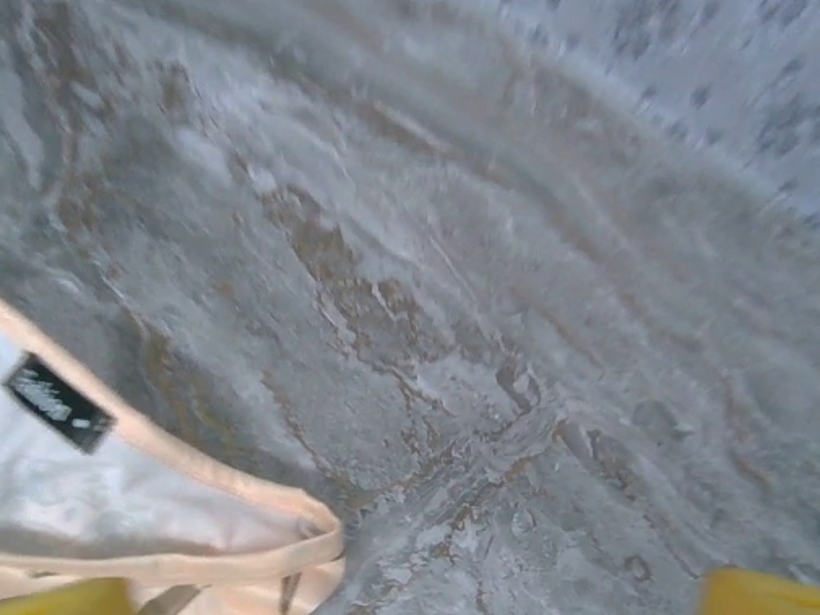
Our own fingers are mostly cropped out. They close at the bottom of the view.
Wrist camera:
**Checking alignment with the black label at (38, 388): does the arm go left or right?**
Left

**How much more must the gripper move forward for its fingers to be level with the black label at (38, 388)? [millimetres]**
130 millimetres

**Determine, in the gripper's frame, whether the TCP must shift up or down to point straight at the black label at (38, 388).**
Down

